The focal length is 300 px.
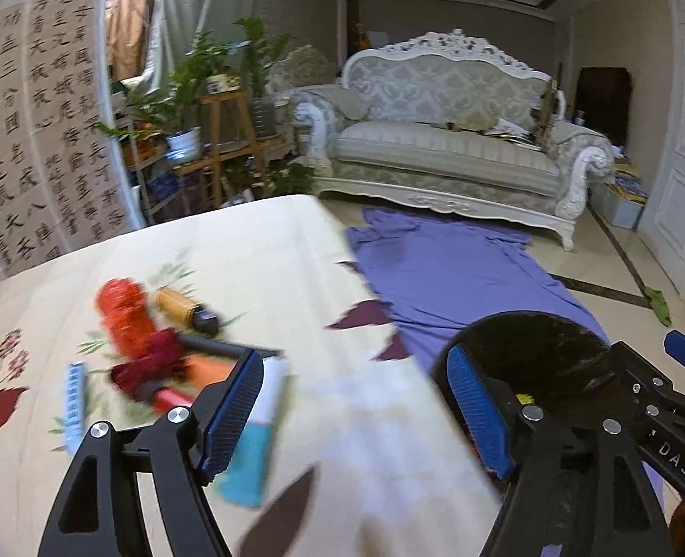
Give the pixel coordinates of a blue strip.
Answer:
[75,398]

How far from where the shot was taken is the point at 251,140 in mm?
1243

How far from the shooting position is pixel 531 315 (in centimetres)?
31.4

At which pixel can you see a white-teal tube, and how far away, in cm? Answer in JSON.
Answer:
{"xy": [256, 441], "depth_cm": 14.8}

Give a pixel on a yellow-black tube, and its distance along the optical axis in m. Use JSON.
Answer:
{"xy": [183, 312], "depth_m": 0.215}

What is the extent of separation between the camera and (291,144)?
272.8cm

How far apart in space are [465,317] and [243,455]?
3.416 ft

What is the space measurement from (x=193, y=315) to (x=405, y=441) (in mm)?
175

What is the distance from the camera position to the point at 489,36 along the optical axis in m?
3.246

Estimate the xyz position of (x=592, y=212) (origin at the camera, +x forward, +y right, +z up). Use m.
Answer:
(1.857, 2.101, 0.555)

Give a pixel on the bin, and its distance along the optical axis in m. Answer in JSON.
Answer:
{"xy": [538, 333], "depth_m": 0.318}

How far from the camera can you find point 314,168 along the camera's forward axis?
5.559 feet

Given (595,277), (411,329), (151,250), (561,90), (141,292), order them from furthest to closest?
(561,90), (595,277), (411,329), (151,250), (141,292)

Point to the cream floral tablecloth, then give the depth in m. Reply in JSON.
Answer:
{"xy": [375, 461], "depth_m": 0.145}

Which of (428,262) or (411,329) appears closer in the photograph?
(411,329)

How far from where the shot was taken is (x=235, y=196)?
4.662 feet

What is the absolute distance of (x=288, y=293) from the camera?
0.256 metres

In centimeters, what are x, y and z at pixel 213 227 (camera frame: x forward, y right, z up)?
(36.1, -16.7, 6.5)

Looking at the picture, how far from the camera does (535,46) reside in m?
3.015

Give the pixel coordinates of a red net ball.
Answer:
[122,314]

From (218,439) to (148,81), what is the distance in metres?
1.561

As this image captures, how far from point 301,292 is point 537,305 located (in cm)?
117.5

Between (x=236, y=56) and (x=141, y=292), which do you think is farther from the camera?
(x=236, y=56)
